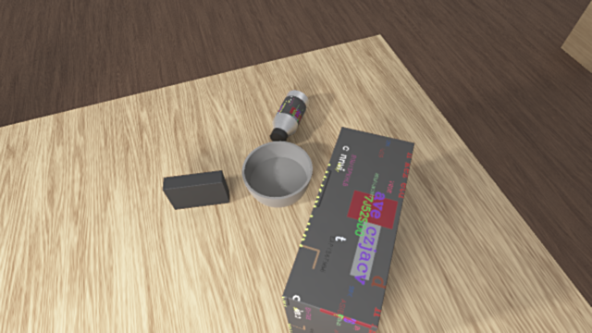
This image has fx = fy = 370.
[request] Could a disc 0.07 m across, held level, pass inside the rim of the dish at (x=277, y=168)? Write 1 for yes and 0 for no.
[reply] 1
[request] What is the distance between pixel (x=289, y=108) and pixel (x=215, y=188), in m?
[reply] 0.20
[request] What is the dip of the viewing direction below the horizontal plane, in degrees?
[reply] 55
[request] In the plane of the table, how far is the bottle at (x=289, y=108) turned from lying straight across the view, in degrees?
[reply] 69
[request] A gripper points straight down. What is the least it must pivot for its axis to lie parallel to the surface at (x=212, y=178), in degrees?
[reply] 89
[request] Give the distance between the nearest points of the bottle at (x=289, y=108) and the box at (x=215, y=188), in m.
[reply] 0.12
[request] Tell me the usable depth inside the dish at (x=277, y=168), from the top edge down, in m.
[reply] 0.03
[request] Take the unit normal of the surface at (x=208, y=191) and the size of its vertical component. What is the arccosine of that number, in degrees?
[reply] 90
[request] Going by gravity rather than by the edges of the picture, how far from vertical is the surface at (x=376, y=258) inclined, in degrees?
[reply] 90
